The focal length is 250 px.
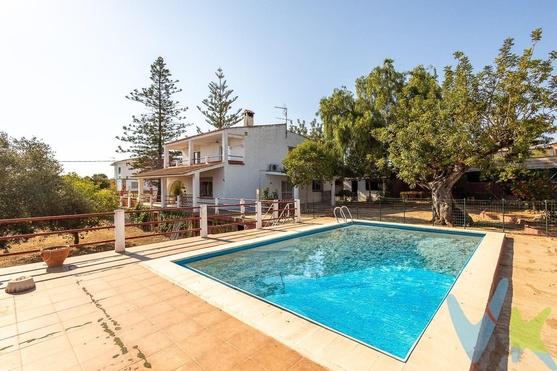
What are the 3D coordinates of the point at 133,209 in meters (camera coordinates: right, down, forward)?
(-13.10, 2.14, 22.50)

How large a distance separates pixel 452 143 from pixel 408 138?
2.13 meters

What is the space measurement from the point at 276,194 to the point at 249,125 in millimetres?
6392

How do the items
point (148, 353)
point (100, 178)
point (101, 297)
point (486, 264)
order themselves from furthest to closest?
point (100, 178) > point (486, 264) > point (101, 297) > point (148, 353)

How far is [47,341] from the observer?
9.36 ft

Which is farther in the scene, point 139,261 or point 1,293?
point 139,261

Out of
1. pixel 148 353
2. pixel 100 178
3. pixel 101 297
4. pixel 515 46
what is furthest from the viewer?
pixel 100 178

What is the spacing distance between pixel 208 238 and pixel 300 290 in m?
4.34

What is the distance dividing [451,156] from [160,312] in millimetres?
12713

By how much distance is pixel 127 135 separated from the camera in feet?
96.2

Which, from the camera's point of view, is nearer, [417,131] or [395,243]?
[395,243]

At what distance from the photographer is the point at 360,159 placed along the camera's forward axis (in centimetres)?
2253

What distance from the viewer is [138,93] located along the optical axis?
1154 inches

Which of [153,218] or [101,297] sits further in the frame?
[153,218]

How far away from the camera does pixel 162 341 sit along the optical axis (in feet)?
9.31

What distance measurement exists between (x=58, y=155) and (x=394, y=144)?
15.9 m

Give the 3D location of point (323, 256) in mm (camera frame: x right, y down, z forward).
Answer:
(1403, 2231, 7832)

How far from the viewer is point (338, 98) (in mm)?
23156

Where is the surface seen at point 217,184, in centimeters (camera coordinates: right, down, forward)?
(-483, -6, 1980)

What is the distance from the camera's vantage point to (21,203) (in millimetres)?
9172

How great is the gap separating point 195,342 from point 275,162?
19567mm

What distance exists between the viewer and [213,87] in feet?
117

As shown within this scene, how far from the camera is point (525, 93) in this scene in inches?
392
